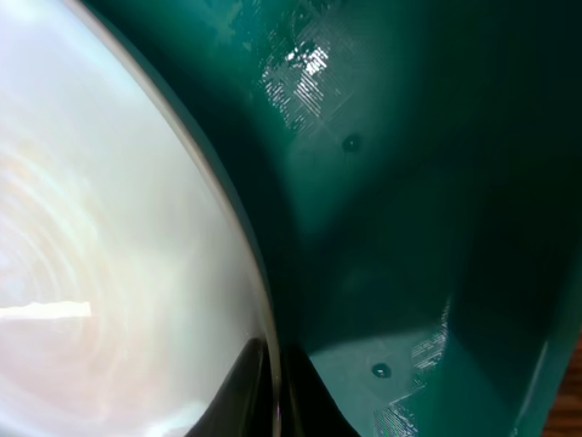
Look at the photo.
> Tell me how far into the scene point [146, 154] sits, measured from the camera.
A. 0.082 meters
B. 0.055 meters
A. 0.082 meters
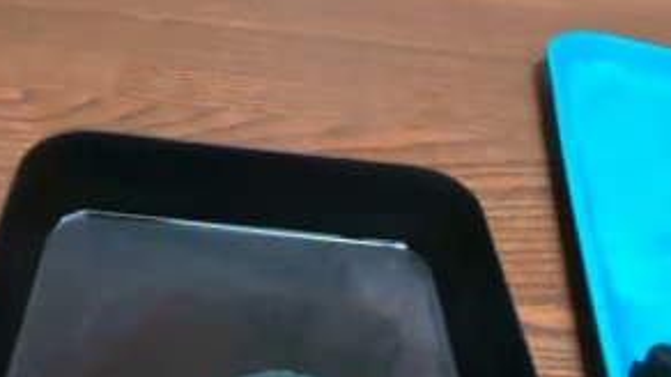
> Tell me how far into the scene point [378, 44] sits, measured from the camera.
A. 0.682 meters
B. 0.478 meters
B. 0.478 meters
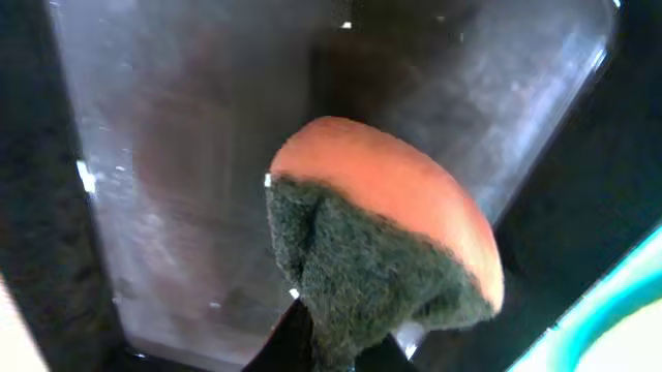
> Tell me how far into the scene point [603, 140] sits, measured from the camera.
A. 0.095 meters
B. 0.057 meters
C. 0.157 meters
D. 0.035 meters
A. 0.095 meters
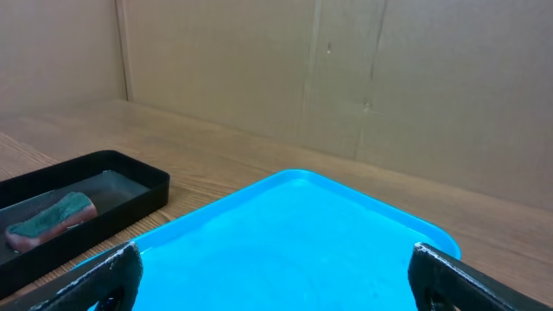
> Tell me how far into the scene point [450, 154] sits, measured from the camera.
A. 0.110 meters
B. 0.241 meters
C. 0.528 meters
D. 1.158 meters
C. 0.528 meters
